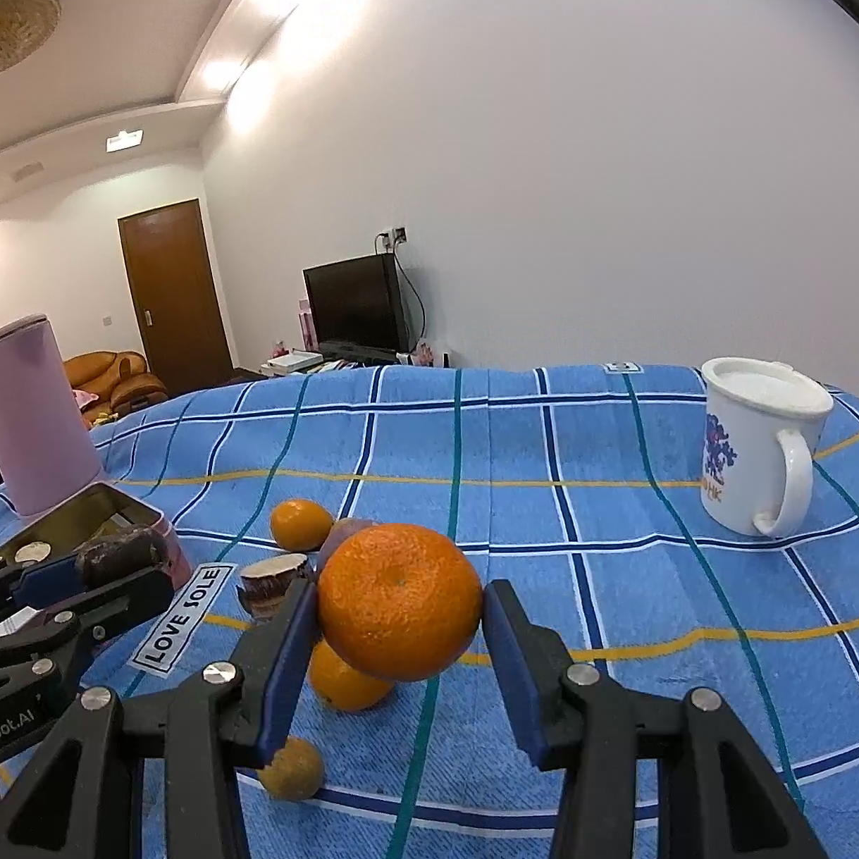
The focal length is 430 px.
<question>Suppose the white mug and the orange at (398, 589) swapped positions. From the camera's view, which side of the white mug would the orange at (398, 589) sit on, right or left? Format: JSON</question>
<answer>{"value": "right"}</answer>
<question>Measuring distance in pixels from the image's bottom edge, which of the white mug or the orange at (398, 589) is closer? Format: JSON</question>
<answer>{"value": "the orange"}</answer>
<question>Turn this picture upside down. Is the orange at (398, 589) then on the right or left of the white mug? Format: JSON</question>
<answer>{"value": "right"}</answer>
